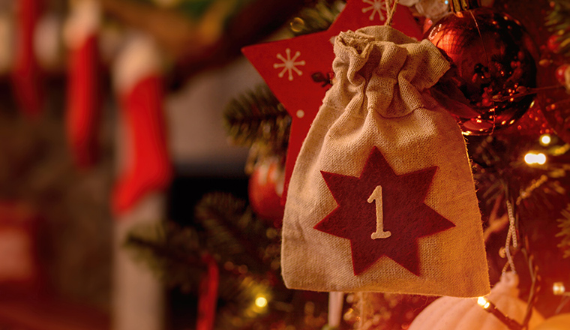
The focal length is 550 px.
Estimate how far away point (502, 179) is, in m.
0.335
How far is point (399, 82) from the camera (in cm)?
29.0
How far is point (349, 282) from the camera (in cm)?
29.2
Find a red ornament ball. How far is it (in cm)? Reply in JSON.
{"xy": [487, 66], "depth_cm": 29.6}
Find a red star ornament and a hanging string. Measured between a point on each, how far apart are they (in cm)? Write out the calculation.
Red star ornament: pixel (382, 213), depth ≈ 28.9 cm
Hanging string: pixel (511, 238), depth ≈ 32.0 cm
Difference across the image ≈ 8.2 cm
Depth difference = 32.0 − 28.9 = 3.1 cm
Total distance = √(difference across the image² + depth difference²) = √(8.2² + 3.1²) = 8.8 cm
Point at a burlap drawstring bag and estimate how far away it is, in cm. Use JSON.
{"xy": [383, 179], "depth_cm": 28.8}
